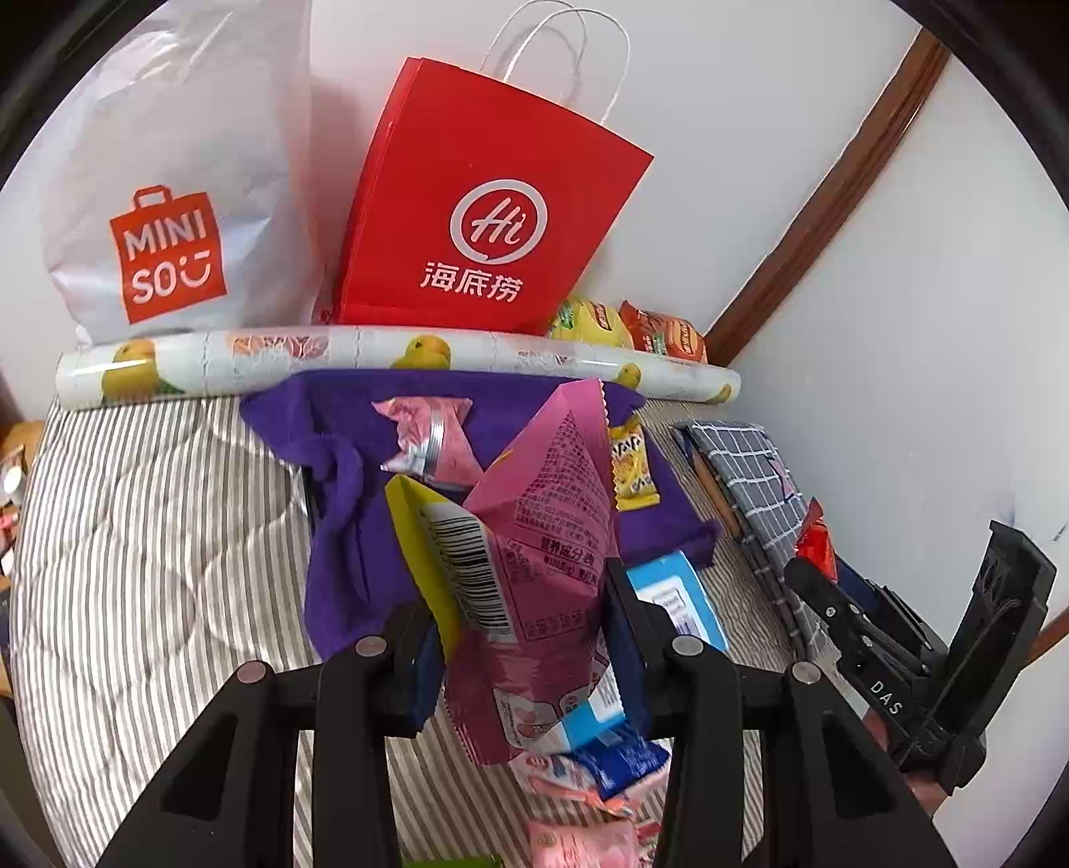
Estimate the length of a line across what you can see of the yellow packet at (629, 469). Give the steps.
True size ≈ 8.2 cm
Edge pixels: (618, 426), (640, 509)
Size in the image = √((640 − 618)² + (509 − 426)²) = 86 px
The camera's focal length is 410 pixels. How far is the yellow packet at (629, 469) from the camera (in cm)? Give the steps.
Depth = focal length × true size / size in the image = 410 × 8.2 / 86 = 39.1 cm
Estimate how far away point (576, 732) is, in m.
0.182
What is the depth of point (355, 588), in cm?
22.5
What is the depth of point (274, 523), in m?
0.233
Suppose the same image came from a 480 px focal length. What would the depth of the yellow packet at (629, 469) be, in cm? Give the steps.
Depth = focal length × true size / size in the image = 480 × 8.2 / 86 = 45.8 cm
